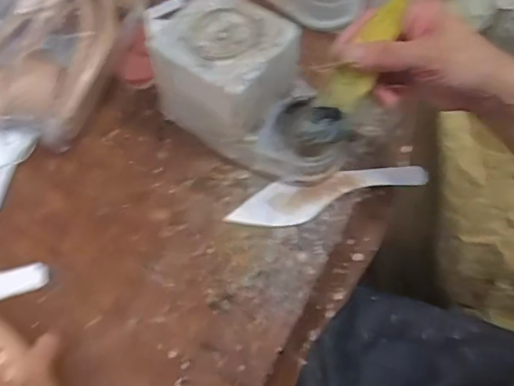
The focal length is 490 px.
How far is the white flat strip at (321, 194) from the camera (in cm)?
48.9
